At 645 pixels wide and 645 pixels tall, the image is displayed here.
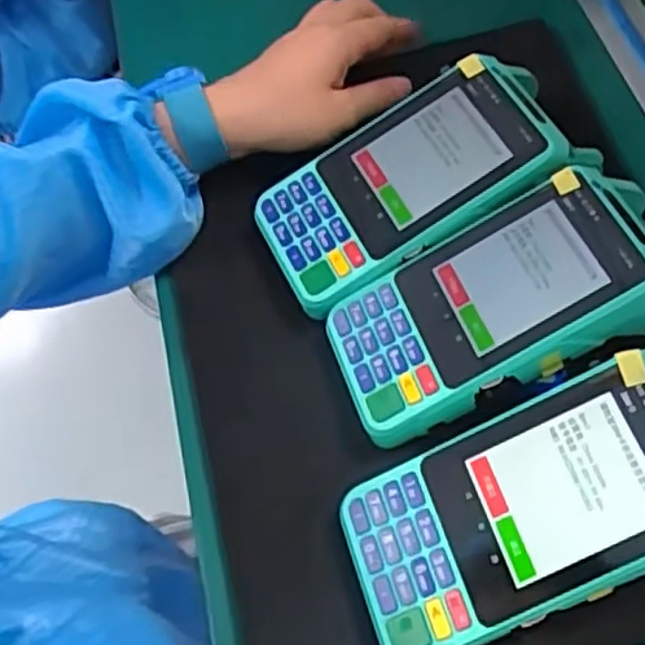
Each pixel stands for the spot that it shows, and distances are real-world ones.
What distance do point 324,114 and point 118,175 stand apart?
0.358ft

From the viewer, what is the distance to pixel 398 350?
35.7 cm

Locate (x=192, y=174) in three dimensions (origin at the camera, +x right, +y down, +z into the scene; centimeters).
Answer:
(-6.6, -7.7, 41.5)

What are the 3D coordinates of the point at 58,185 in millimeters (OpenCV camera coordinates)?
(-121, -64, 383)

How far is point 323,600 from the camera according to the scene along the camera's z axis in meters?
0.347

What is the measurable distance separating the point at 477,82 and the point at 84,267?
22.3 centimetres

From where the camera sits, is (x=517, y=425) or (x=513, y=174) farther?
(x=513, y=174)

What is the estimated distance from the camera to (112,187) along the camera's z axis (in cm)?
38.8

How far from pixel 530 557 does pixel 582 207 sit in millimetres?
151

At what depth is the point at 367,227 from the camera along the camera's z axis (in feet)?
1.259

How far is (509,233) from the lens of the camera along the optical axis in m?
0.358

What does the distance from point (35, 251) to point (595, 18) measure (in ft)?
1.133

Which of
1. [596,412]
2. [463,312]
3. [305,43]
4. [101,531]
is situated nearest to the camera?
[596,412]

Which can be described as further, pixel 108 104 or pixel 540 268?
pixel 108 104

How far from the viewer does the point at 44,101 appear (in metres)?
0.392

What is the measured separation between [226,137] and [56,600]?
256mm

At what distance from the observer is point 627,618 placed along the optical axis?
33.1 cm

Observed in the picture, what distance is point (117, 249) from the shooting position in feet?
1.333

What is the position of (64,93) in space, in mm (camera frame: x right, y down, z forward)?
(-121, -109, 385)

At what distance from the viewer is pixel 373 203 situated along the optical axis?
0.385 meters

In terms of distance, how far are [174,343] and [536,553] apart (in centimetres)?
20.5

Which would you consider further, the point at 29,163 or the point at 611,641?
the point at 29,163

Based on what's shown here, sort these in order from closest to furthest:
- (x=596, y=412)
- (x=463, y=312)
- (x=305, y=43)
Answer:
1. (x=596, y=412)
2. (x=463, y=312)
3. (x=305, y=43)
